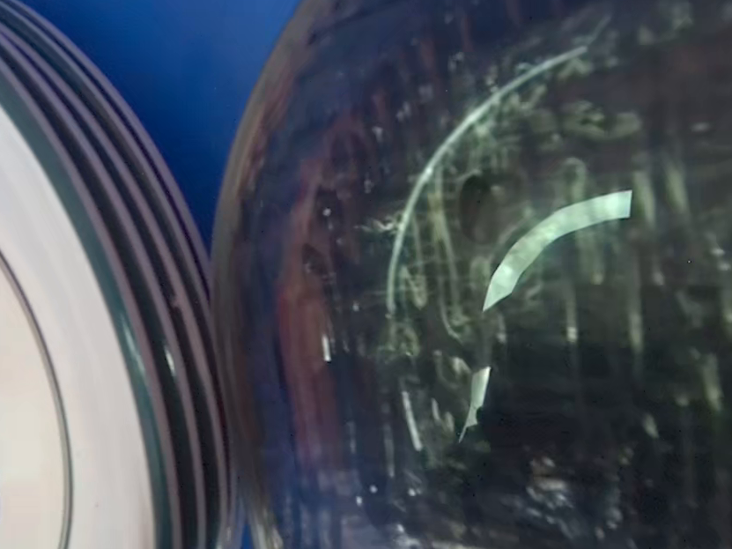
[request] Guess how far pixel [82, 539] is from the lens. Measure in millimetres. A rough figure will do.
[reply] Around 104 mm.
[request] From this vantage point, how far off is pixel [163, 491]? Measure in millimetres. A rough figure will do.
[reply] Around 90 mm.
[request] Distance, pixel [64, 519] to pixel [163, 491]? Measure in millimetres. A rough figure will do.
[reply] Around 32 mm.
